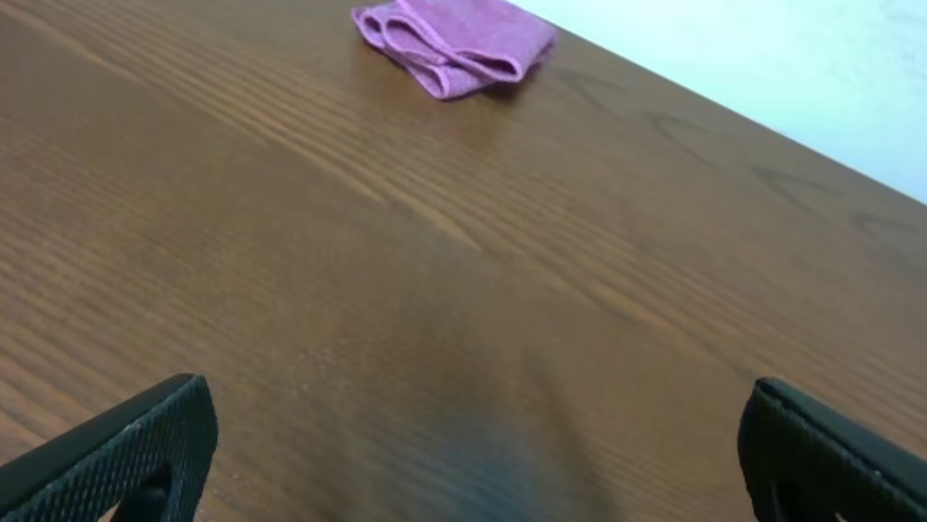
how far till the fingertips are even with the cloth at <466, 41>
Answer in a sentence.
Along where the gripper points, the separation between its tips and the cloth at <466, 41> is 36.7 centimetres.
